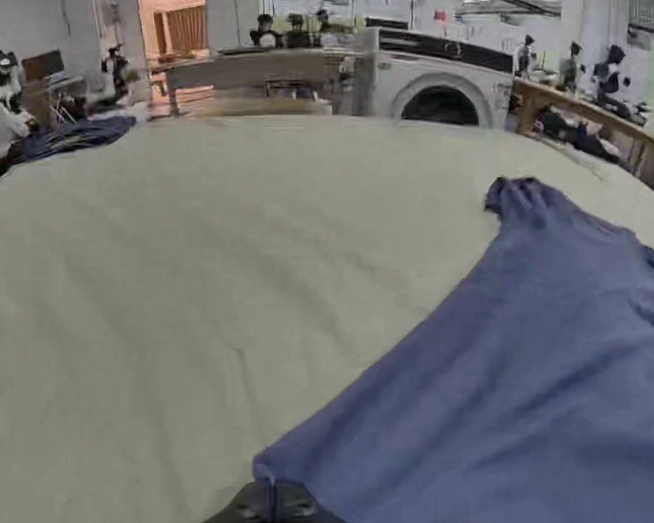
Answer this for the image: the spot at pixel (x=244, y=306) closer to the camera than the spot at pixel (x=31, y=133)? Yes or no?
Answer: yes
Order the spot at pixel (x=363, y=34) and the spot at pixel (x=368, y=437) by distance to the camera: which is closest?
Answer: the spot at pixel (x=368, y=437)
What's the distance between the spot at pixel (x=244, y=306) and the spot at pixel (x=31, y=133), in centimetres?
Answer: ~364.6 cm
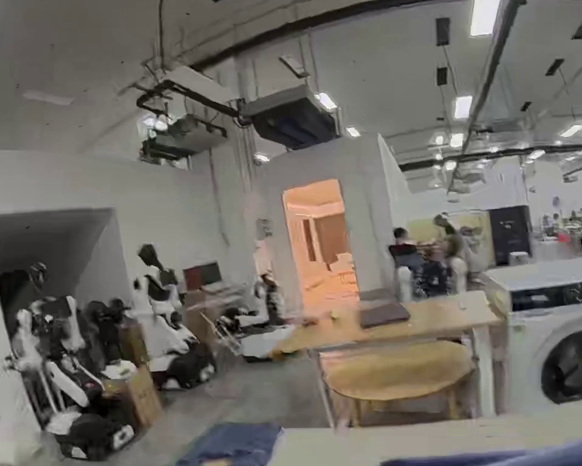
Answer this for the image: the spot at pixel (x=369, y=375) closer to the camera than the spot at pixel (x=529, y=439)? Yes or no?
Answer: no
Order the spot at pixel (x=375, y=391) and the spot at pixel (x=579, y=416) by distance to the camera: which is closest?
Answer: the spot at pixel (x=579, y=416)
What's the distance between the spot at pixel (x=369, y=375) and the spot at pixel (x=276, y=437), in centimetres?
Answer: ~74.2 cm
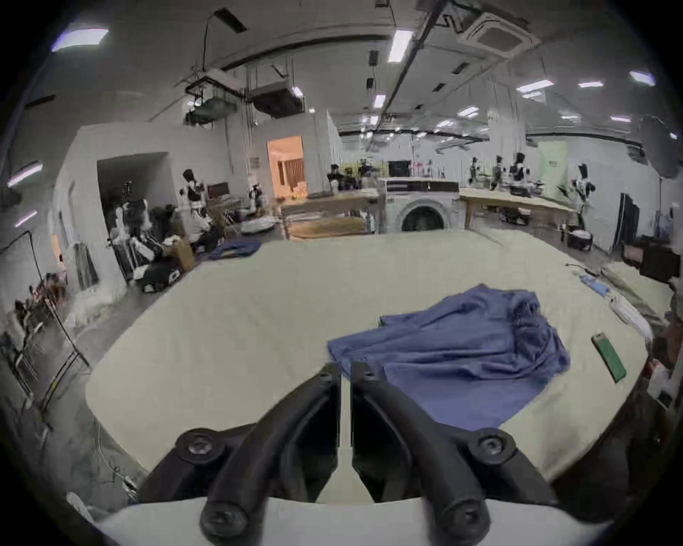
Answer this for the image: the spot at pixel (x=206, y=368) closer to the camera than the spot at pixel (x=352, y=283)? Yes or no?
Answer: yes
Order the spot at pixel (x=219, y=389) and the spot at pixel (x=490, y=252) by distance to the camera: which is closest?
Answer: the spot at pixel (x=219, y=389)
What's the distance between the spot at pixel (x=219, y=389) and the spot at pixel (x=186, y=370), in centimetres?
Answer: ~10.1 cm
